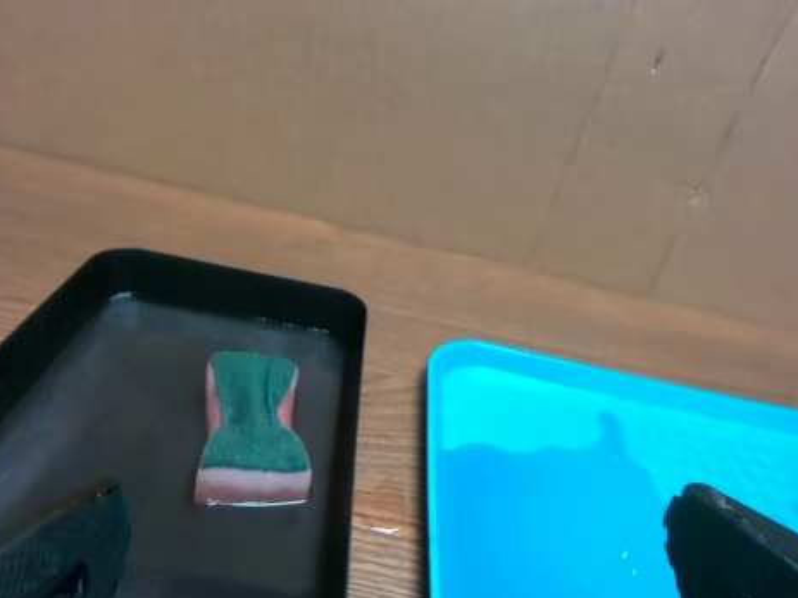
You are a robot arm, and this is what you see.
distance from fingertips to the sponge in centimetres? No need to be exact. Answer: 19 centimetres from the fingertips.
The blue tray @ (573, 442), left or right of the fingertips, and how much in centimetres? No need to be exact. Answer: 12 centimetres right or so.
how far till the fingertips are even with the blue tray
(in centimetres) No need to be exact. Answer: The blue tray is 24 centimetres ahead.
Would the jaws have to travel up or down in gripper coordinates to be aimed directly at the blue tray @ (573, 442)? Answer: You'd move down.
